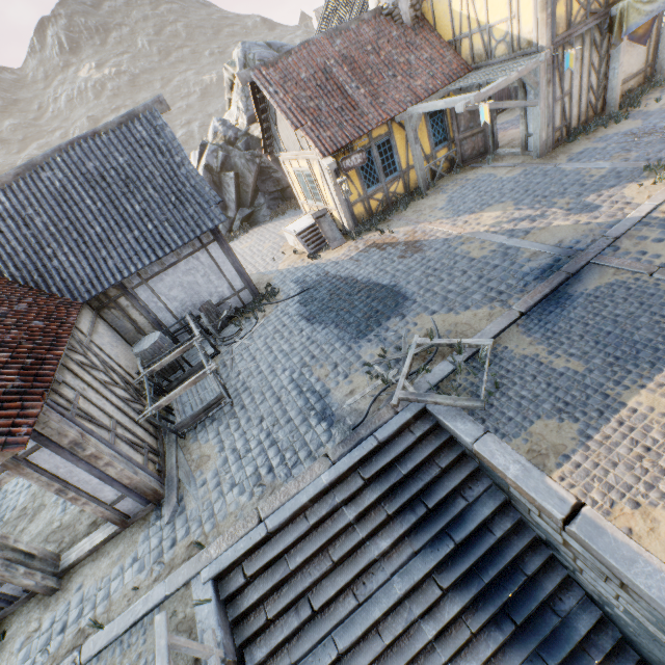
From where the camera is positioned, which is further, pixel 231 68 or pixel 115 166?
pixel 231 68

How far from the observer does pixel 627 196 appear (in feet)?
26.3

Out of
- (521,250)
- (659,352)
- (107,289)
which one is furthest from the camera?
(107,289)

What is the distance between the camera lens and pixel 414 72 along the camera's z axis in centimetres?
1157

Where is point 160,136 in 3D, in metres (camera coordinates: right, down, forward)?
(-4.81, -5.48, 9.30)

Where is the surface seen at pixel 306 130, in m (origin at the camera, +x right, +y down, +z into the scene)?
(-0.85, -6.45, 10.61)

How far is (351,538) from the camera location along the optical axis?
17.2 feet

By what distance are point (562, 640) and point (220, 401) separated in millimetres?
7239

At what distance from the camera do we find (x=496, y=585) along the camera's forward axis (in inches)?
198

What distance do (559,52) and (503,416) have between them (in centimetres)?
1150

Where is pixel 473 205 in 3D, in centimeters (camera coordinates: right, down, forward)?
(453, -409, 1069)

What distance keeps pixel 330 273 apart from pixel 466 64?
889 cm

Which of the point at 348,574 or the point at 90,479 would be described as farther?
the point at 90,479

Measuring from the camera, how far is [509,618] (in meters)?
4.85

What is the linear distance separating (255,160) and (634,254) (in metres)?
17.1

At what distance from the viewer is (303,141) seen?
37.3 feet

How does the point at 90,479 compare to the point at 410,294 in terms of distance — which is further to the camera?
the point at 410,294

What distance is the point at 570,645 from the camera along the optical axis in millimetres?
4672

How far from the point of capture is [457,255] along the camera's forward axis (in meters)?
8.95

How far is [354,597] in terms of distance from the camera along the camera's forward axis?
16.3 ft

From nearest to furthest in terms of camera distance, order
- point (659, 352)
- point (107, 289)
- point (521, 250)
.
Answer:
point (659, 352) → point (521, 250) → point (107, 289)

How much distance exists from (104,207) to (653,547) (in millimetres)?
12191

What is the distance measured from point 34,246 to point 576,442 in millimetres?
12235
